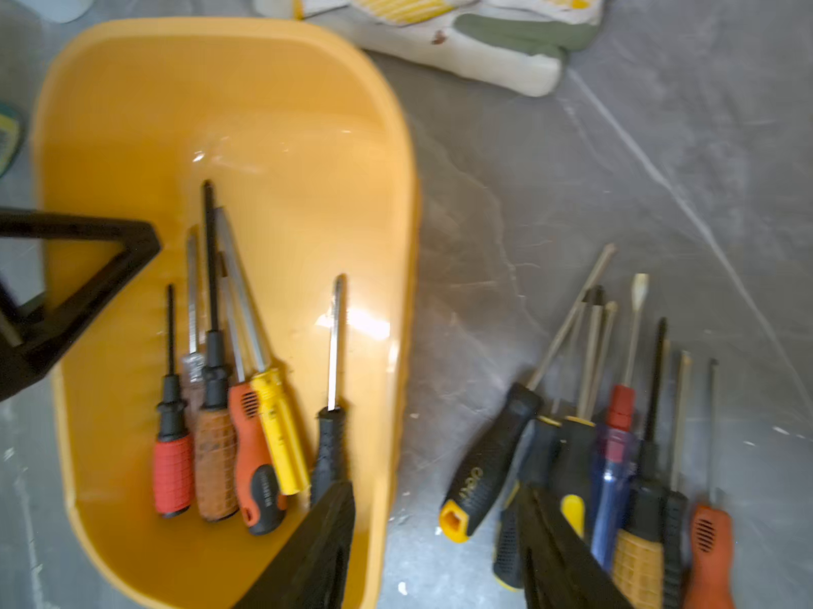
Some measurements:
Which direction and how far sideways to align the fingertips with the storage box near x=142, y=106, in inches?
Left: 5 inches.

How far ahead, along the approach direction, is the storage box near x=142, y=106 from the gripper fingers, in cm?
12 centimeters.

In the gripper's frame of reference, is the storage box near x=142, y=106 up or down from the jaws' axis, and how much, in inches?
Up: 4 inches.

